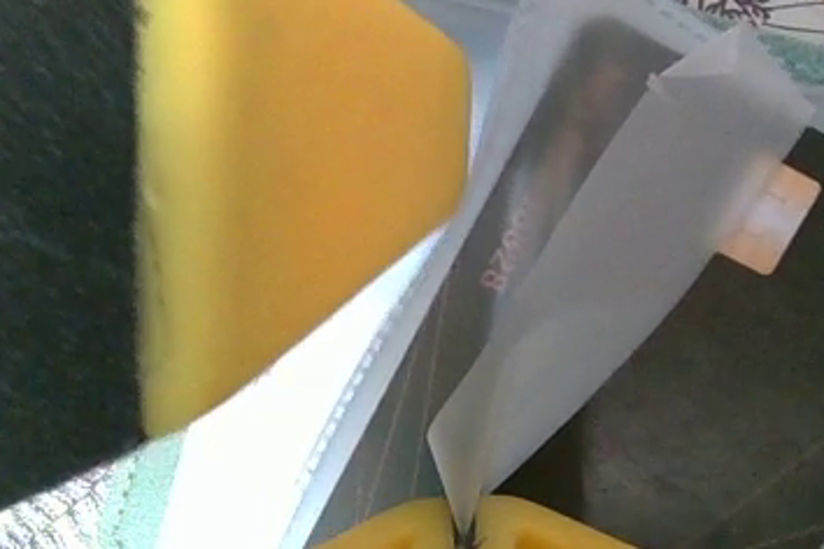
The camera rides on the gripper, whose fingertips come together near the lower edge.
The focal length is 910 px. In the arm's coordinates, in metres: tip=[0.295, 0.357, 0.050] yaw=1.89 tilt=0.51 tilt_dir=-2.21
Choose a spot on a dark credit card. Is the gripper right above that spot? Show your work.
Dark credit card: pixel (794, 410)
Where the gripper would land: (518, 472)
Gap right in the image ≈ 0.033 m
Gap up in the image ≈ 0.009 m
Image right, in the arm's axes = (cos(yaw), sin(yaw)) = (cos(1.89), sin(1.89)) = (-0.314, 0.949)
Image up, in the arm's axes = (-sin(yaw), cos(yaw)) = (-0.949, -0.314)
Move = gap right × image right + gap up × image up = 0.033 × (-0.314, 0.949) + 0.009 × (-0.949, -0.314) = (-0.019, 0.028) m
New position = tip + move = (0.295, 0.357) + (-0.019, 0.028) = (0.276, 0.385) m
Distance to move = √((-0.019)² + 0.028²) = 0.034 m
Lined up (within 0.02 m)? 0.034 ≥ 0.02, so no
